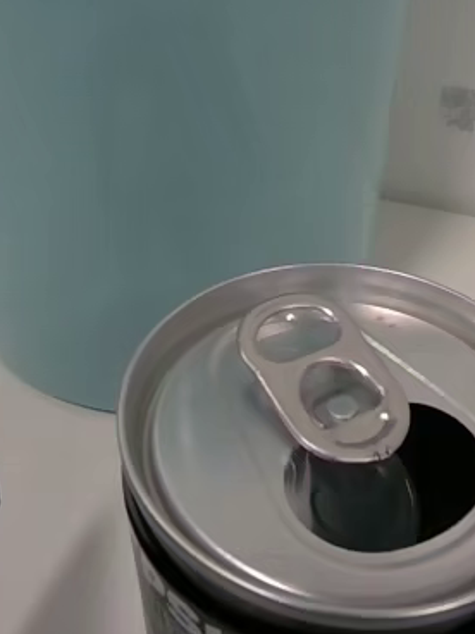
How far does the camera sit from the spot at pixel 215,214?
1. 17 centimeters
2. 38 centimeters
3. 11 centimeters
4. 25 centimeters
1. 17 centimeters
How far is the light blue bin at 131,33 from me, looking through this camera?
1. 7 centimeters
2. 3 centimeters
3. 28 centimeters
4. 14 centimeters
4. 14 centimeters
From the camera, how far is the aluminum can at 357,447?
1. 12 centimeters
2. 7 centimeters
2. 7 centimeters
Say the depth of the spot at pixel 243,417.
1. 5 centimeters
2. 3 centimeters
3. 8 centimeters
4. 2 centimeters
3. 8 centimeters
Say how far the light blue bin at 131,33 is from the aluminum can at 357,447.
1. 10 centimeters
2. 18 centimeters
1. 10 centimeters
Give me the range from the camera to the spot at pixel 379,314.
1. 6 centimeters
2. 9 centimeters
2. 9 centimeters
